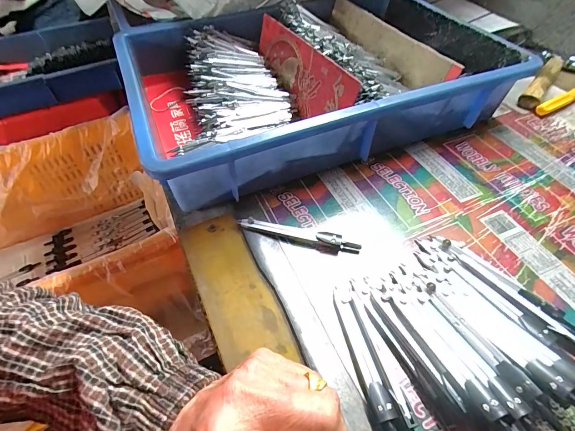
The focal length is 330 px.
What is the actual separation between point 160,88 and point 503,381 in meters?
0.497

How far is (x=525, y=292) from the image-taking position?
26.2 cm

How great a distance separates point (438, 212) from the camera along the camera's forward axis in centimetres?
33.3

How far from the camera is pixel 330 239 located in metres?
0.300

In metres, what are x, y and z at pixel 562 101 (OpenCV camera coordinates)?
(0.346, -0.145, 0.431)

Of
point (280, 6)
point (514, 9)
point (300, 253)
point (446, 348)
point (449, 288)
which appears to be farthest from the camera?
point (514, 9)

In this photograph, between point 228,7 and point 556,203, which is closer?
point 556,203

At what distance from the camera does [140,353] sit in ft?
0.697

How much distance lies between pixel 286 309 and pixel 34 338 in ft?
0.590

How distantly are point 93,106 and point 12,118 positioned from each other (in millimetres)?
172

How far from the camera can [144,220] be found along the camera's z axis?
76.8cm

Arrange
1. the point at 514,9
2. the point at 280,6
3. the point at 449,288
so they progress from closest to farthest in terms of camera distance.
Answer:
the point at 449,288 < the point at 280,6 < the point at 514,9

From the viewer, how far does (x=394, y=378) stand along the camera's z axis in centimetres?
22.8

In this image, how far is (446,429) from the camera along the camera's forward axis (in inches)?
8.52

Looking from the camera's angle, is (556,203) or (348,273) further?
(556,203)

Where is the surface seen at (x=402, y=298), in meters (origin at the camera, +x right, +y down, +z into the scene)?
(0.087, 0.063, 0.255)

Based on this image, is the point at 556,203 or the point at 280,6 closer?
the point at 556,203

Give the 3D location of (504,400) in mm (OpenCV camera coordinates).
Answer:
(128, 110, 201)

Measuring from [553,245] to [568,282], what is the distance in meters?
0.037

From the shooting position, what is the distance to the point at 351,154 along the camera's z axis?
1.181 ft

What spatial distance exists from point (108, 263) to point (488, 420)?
1.410 feet

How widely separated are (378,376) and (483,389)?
0.061m

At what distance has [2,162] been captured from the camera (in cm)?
57.0
